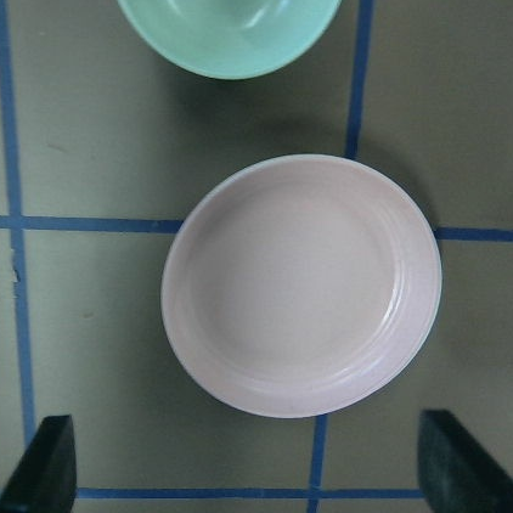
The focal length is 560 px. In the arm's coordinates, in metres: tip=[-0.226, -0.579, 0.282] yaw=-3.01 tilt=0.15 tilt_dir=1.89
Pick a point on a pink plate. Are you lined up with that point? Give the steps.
Pink plate: pixel (302, 288)
Spot straight below the gripper: (205, 210)
Error right in the picture ≈ 0.079 m
Error up in the picture ≈ -0.071 m
Picture right, in the arm's axes = (cos(yaw), sin(yaw)) = (cos(-3.01), sin(-3.01)) = (-0.991, -0.131)
Picture up, in the arm's axes = (-sin(yaw), cos(yaw)) = (0.131, -0.991)
Move = error right × picture right + error up × picture up = 0.079 × (-0.991, -0.131) + (-0.071) × (0.131, -0.991) = (-0.088, 0.060) m
Goal = tip + move = (-0.226, -0.579) + (-0.088, 0.060) = (-0.314, -0.519) m
Distance to move = √((-0.088)² + 0.060²) = 0.107 m
Lined up (within 0.02 m)? 0.107 ≥ 0.02, so no
